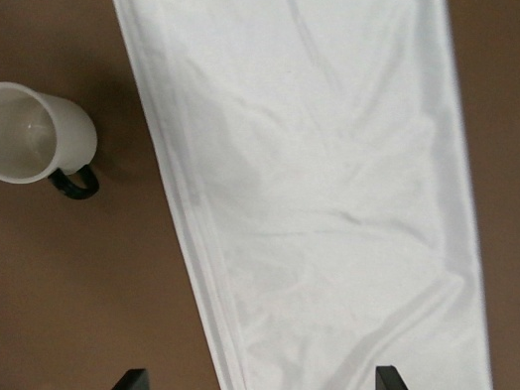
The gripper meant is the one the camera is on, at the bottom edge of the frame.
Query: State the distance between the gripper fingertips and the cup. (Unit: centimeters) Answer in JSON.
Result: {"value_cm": 43.0}
